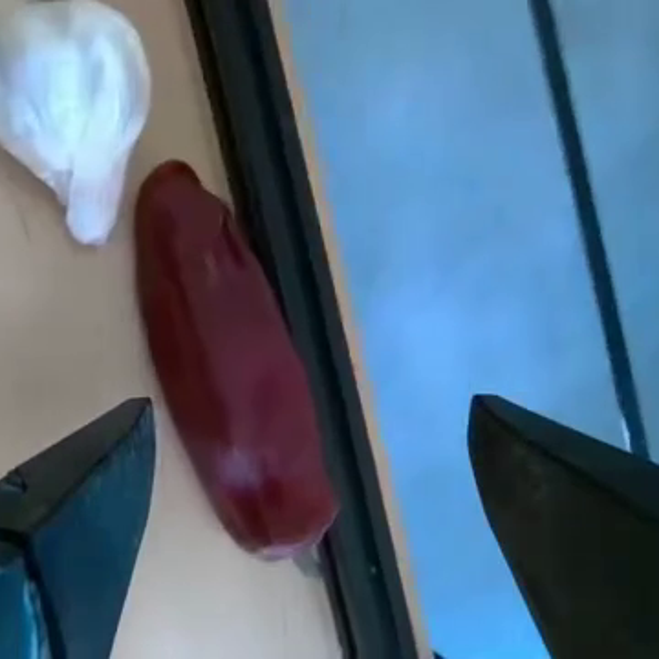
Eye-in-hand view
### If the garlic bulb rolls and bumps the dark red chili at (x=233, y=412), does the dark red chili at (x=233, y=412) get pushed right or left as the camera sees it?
right

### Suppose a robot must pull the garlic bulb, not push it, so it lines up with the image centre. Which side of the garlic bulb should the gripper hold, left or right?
right

